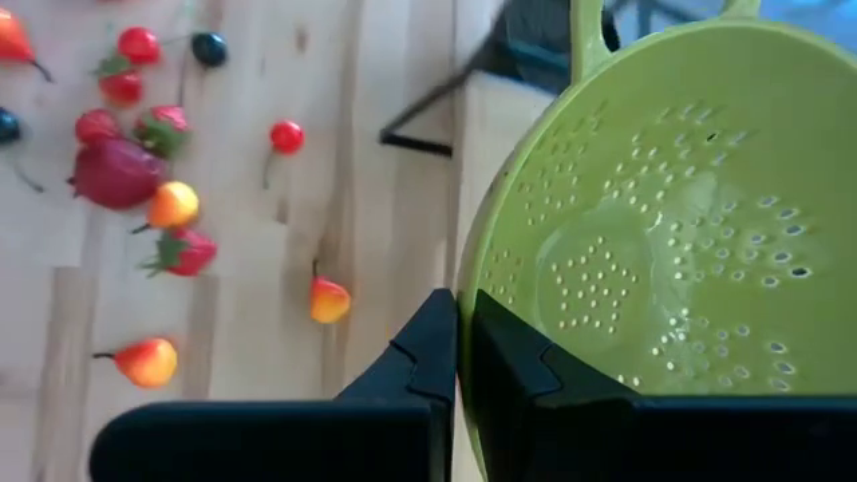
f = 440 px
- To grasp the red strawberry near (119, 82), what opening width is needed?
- 2.8 centimetres
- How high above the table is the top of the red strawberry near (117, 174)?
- 3.8 centimetres
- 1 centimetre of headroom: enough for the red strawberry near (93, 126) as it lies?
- no
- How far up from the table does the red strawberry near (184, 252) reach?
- 3.1 centimetres
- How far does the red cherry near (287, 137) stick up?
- 1.7 centimetres
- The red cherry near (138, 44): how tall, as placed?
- 1.8 centimetres
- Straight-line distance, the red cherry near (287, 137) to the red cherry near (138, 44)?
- 11.3 centimetres
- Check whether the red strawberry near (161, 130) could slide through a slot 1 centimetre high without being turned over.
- no
